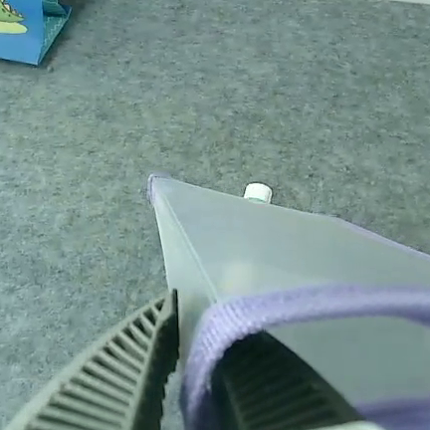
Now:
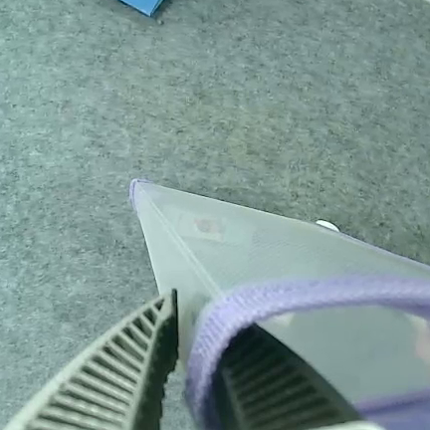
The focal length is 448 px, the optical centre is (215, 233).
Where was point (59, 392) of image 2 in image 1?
on the gripper
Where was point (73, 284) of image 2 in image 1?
[14, 322]
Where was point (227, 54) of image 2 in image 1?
[119, 77]
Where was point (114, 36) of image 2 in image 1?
[10, 92]
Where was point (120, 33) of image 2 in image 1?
[15, 88]
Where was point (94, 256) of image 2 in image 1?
[30, 288]
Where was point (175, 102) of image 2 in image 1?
[80, 128]
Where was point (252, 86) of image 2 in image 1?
[150, 95]
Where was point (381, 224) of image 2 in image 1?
[309, 175]
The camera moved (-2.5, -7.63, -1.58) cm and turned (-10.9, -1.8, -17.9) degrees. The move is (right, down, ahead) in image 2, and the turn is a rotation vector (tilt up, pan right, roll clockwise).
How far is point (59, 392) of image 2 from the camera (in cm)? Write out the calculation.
In image 1: it moves with the camera, so can't triangulate
Depth ≈ 9.2 cm
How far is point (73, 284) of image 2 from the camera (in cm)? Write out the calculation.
In image 1: (14, 322)
Lens distortion: small
Corrected for the turn = (14, 322) rotated by (10.9, 1.8, 17.9) degrees = (28, 174)
Disparity in y = 174 - 284 = -110 px
Pixels from centre = 174 - 233 = -59 px
Depth = (focal length · move down - pixels from centre · move ahead) / disparity = (448 · (-7.63) - (-59) · (-1.58)) / (-110) = (-3418.24 - 93.22) / (-110) = -3511.46 / (-110) = 31.9 cm
